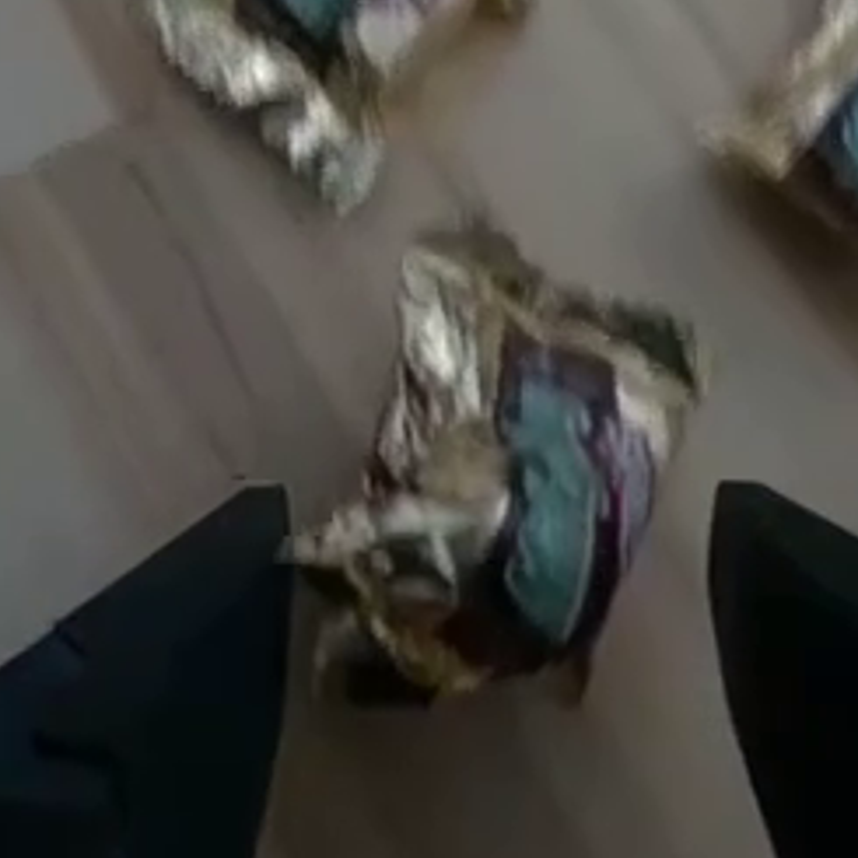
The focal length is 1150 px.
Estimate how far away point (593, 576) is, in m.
0.097
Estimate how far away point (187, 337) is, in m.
0.123
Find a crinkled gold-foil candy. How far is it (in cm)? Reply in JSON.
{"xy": [471, 558], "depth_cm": 9.3}
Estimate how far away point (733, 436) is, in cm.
12.8
